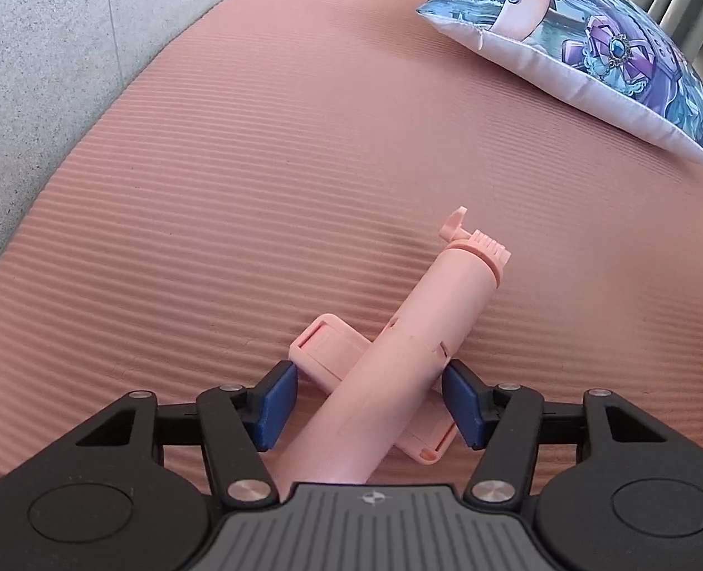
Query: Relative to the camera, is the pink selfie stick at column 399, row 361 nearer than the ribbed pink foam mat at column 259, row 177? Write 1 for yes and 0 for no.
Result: 1
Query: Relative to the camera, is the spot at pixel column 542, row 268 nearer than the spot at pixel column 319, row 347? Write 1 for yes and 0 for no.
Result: 0
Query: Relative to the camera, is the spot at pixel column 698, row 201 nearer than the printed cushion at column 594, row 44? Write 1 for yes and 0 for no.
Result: 0
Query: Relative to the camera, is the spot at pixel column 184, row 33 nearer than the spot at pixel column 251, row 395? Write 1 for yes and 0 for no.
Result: 0
